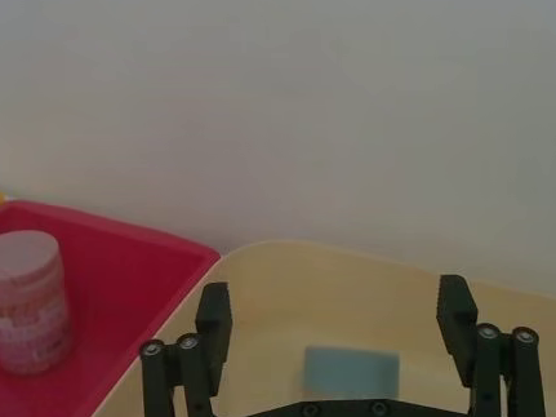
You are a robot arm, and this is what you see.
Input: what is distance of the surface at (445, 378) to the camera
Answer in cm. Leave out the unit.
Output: 34.4
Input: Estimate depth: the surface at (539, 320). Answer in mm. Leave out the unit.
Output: 312
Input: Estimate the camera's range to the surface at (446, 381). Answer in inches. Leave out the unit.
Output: 13.5
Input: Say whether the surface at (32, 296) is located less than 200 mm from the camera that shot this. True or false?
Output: false
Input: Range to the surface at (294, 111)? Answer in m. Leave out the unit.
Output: 0.370
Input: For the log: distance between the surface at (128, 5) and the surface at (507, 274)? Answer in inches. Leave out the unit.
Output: 13.8
